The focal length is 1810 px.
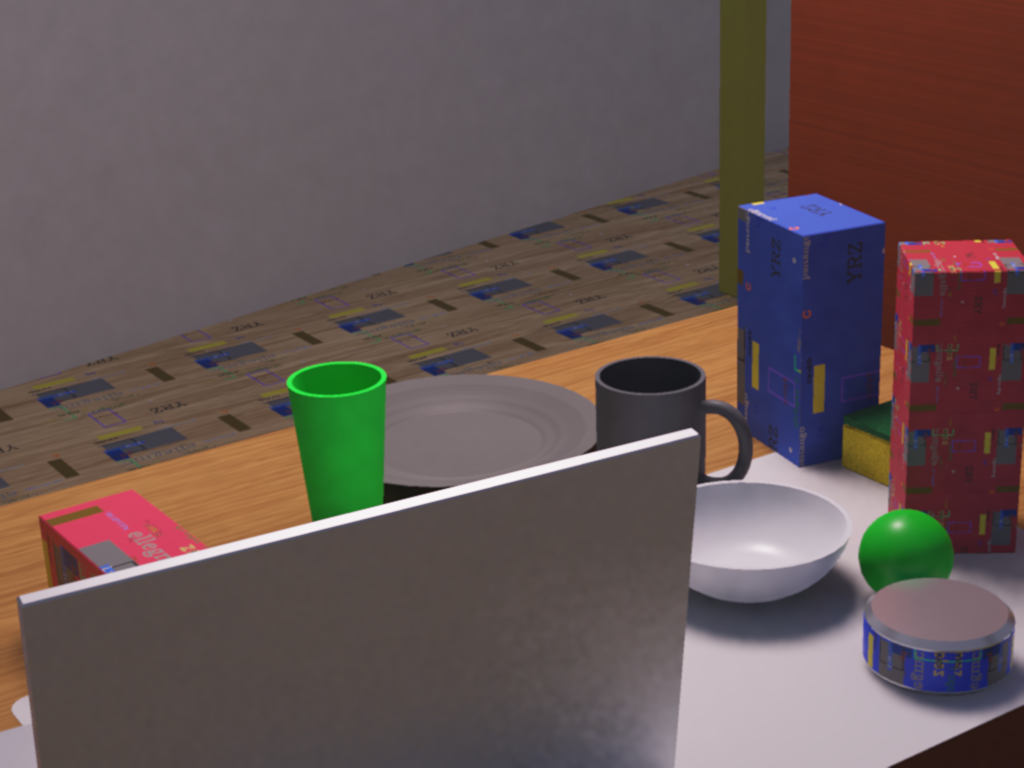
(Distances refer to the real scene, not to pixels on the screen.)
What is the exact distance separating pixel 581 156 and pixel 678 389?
12.727 feet

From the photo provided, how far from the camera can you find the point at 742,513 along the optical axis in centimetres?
120.2

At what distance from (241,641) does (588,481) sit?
6.87 inches

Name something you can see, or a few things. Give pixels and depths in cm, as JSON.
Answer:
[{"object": "cup", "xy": [340, 435], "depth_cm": 119.0}, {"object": "can", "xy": [938, 636], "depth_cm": 101.3}]

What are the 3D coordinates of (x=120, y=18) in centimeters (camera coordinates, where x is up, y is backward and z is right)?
(79.8, -396.2, -85.5)

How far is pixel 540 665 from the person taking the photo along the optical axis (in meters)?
0.870

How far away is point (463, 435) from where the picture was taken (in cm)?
139.6

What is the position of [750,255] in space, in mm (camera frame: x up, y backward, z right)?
(94, -1334, 175)

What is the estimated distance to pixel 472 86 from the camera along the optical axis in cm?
474.4

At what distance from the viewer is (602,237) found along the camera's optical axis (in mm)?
4894

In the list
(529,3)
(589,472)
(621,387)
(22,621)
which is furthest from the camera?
(529,3)

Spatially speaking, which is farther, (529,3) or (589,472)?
(529,3)

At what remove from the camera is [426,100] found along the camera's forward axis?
4.642 meters

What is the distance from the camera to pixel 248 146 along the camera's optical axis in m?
4.283

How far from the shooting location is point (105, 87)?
13.042 ft

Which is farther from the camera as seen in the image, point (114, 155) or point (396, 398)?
point (114, 155)

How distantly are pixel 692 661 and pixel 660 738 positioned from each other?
0.454 feet

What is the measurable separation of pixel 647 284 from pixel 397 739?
145.37 inches
